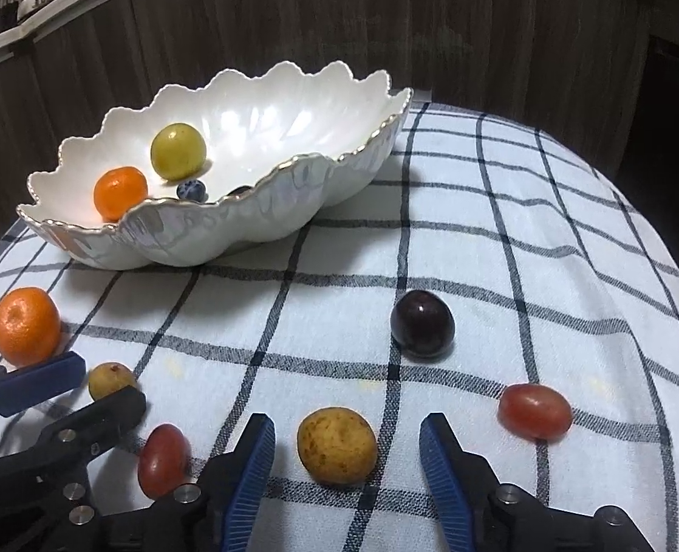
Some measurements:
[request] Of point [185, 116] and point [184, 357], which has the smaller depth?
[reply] Point [184, 357]
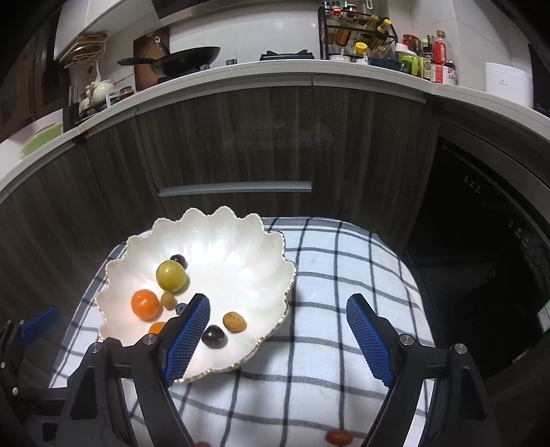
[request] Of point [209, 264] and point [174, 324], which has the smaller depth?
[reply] Point [174, 324]
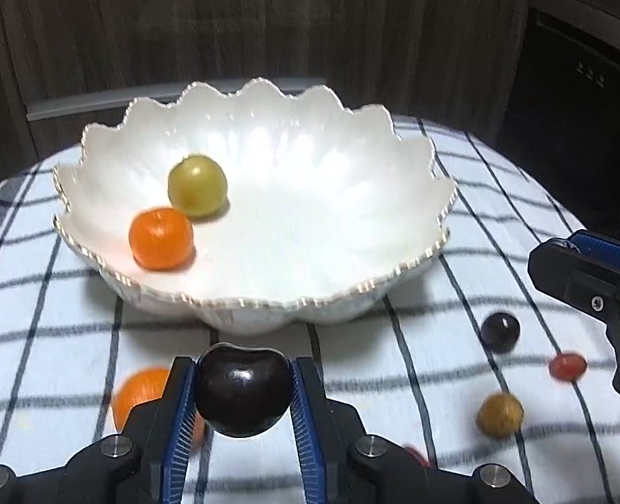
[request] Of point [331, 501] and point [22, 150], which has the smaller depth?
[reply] Point [331, 501]
